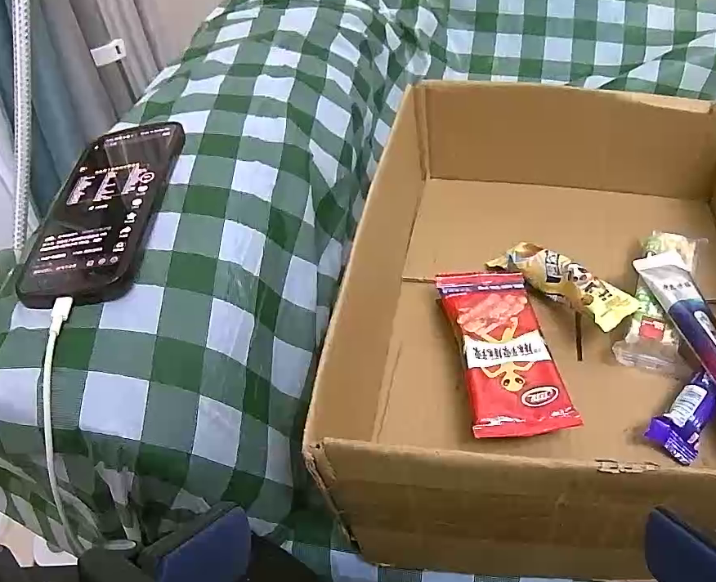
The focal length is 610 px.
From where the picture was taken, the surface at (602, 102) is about seventeen inches away.
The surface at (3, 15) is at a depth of twenty-seven inches.
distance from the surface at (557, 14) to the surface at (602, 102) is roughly eleven inches
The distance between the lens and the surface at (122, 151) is fifteen inches.
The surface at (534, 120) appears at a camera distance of eighteen inches.
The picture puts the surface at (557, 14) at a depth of twenty-five inches.
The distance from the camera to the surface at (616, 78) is twenty-three inches.
